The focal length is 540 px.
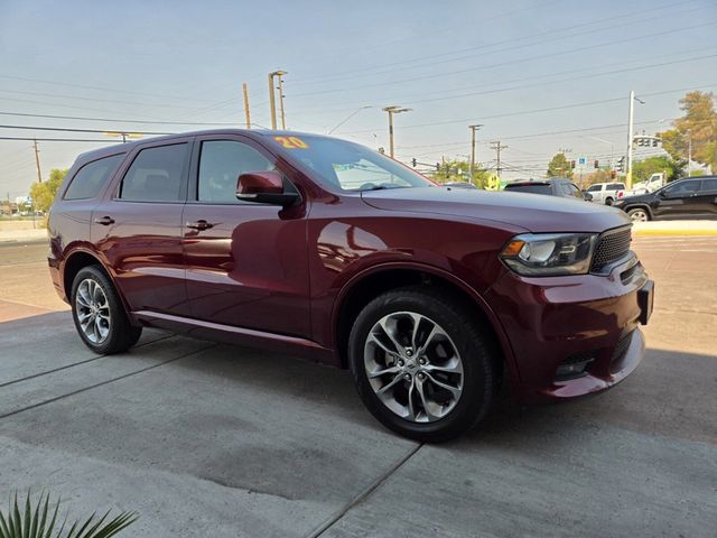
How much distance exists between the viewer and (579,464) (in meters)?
2.59

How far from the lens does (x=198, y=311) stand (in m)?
3.76

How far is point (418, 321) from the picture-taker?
2.75 meters

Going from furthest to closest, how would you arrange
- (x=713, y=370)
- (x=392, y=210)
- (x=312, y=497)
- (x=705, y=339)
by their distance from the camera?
(x=705, y=339), (x=713, y=370), (x=392, y=210), (x=312, y=497)

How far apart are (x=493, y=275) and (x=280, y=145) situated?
168cm

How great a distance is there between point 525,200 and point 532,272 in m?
0.60

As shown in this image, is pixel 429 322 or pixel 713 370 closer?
pixel 429 322

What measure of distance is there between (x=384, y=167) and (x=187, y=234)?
1.47m

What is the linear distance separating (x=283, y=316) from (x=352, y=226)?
75 cm

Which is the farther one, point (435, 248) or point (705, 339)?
point (705, 339)

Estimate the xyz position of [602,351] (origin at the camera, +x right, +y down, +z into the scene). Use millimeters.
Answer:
(1167, 394, 2568)

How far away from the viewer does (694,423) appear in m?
2.97

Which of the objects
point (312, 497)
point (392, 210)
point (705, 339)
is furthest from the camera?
point (705, 339)

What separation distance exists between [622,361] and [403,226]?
1.36m

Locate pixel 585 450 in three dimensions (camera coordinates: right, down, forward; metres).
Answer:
(1.15, 0.92, 2.72)

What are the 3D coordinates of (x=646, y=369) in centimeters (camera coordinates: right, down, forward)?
(206, 72, 383)

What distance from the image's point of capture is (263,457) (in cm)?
272

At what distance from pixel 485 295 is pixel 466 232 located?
314mm

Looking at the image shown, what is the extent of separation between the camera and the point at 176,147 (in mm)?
4023

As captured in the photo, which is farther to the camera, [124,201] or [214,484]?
[124,201]

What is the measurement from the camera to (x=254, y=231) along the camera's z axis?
3.32 meters

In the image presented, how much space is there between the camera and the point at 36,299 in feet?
24.6

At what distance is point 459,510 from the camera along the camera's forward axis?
7.34 feet
